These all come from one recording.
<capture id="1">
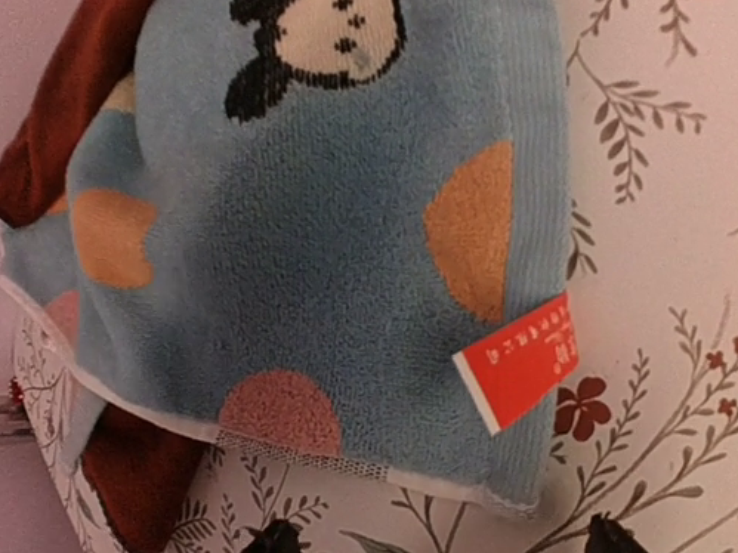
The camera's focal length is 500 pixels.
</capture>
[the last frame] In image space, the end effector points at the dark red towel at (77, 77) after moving up.
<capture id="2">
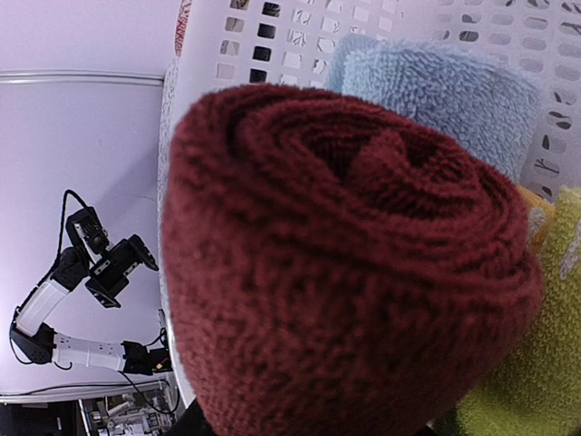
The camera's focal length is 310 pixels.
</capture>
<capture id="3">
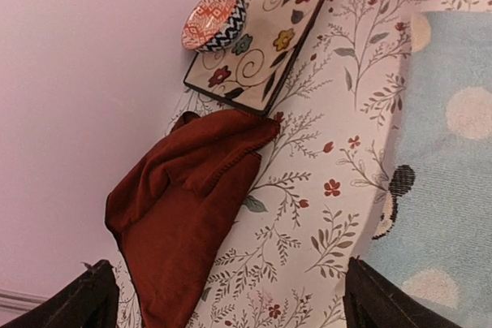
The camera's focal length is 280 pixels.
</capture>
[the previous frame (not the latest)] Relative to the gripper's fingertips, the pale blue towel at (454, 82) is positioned 5 centimetres to the right, 9 centimetres up and 2 centimetres forward.
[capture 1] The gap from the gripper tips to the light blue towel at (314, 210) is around 9 centimetres.
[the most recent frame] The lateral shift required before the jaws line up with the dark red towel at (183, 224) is 6 centimetres to the left.
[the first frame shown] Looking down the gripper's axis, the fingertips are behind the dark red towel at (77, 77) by 12 centimetres.
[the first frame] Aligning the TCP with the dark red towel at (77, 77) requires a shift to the left.
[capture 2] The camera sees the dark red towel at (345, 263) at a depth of 4 centimetres.
